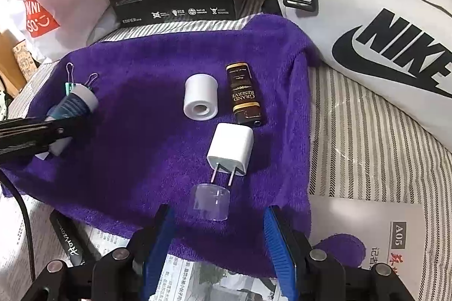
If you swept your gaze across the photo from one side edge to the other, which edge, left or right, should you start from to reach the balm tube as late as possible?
Right
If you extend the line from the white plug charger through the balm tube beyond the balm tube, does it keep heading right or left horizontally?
Left
